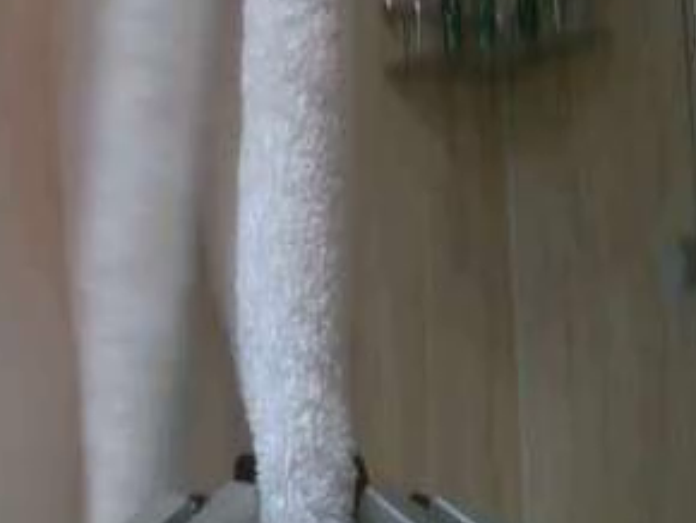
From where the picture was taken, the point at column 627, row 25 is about 1060 millimeters away.
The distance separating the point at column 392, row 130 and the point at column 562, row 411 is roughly 387 millimeters.
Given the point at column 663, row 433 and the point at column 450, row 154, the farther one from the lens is the point at column 450, row 154.
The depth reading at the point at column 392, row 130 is 1172 millimeters.
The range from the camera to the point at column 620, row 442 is 1079 millimeters.
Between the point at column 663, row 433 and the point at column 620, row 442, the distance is 65 millimeters.
